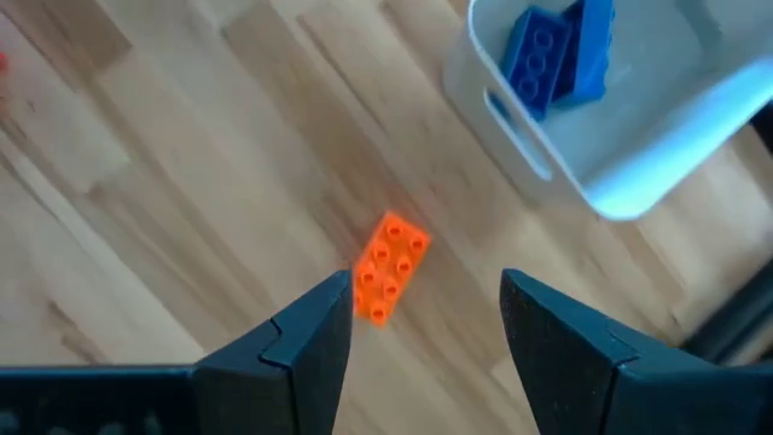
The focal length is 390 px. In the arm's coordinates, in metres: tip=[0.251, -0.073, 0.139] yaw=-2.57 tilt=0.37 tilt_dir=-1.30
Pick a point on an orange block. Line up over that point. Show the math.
Orange block: at (388, 264)
Going straight down, the gripper lands at: (387, 248)
Error right in the image: about 0.001 m
Error up in the image: about -0.010 m
Image right, in the arm's axes = (cos(yaw), sin(yaw)) = (cos(-2.57), sin(-2.57)) = (-0.841, -0.541)
Image up, in the arm's axes = (-sin(yaw), cos(yaw)) = (0.541, -0.841)
Move = error right * image right + error up * image up = 0.001 * (-0.841, -0.541) + (-0.010) * (0.541, -0.841) = (-0.006, 0.008) m
Goal = tip + move = (0.251, -0.073) + (-0.006, 0.008) = (0.245, -0.065) m
Length of the move = sqrt((-0.006)^2 + 0.008^2) = 0.010 m
Lined up to begin with (within 0.02 m)? 0.010 < 0.02, so yes
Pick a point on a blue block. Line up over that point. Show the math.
Blue block: at (535, 52)
Going straight down, the gripper lands at: (387, 248)
Error right in the image: about 0.095 m
Error up in the image: about 0.123 m
Image right, in the arm's axes = (cos(yaw), sin(yaw)) = (cos(-2.57), sin(-2.57)) = (-0.841, -0.541)
Image up, in the arm's axes = (-sin(yaw), cos(yaw)) = (0.541, -0.841)
Move = error right * image right + error up * image up = 0.095 * (-0.841, -0.541) + 0.123 * (0.541, -0.841) = (-0.013, -0.155) m
Goal = tip + move = (0.251, -0.073) + (-0.013, -0.155) = (0.238, -0.228) m
Length of the move = sqrt((-0.013)^2 + (-0.155)^2) = 0.156 m
Lined up to begin with (within 0.02 m)? 0.156 >= 0.02, so no
